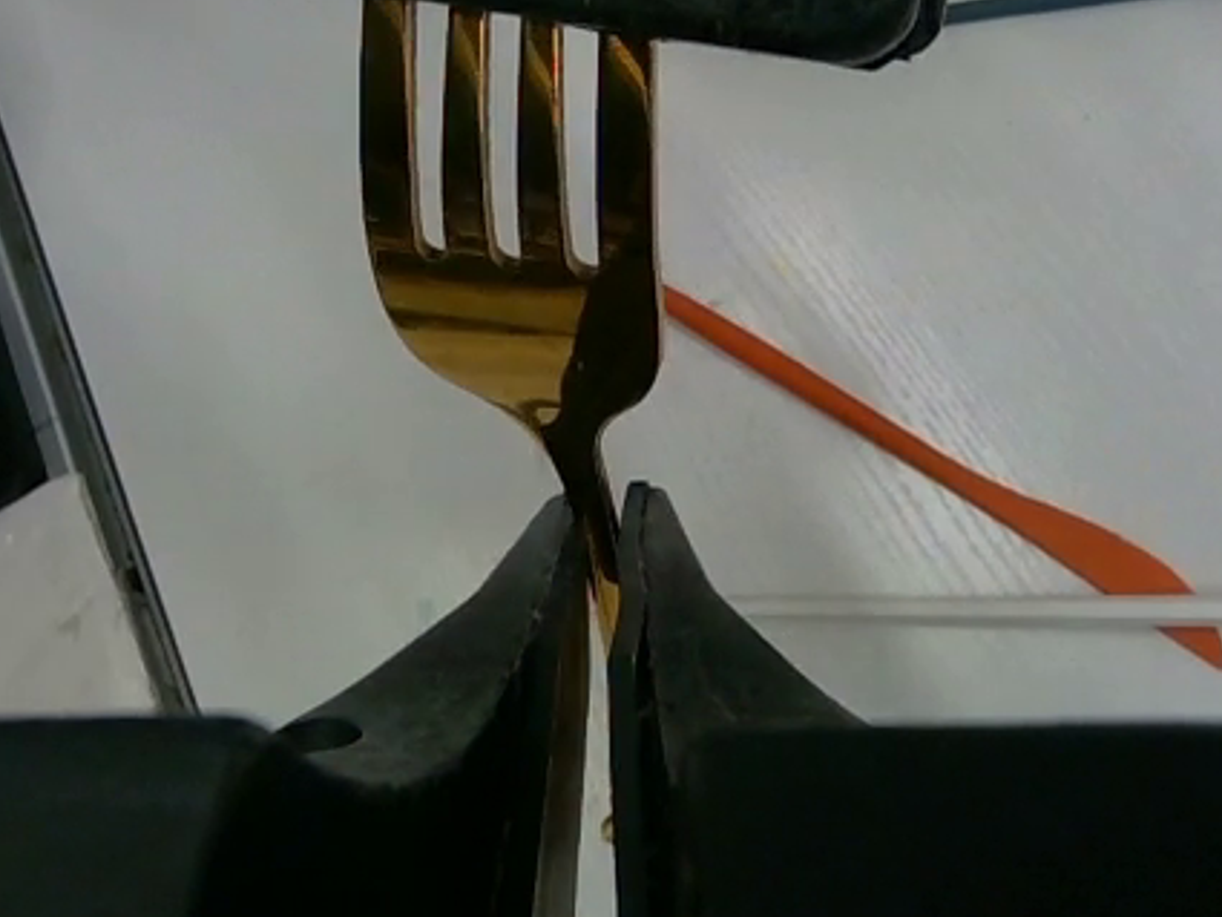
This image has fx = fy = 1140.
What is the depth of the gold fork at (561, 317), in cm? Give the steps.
True size ≈ 2.6 cm
Endpoints: (392, 323), (659, 315)
Size in pixels = √((659 - 392)² + (323 - 315)²) = 267 px
Depth = focal length · true size / size in pixels = 1140 · 2.6 / 267 = 11.1 cm
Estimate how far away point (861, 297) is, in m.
0.32
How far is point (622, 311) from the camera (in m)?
0.11
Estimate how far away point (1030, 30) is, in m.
0.33
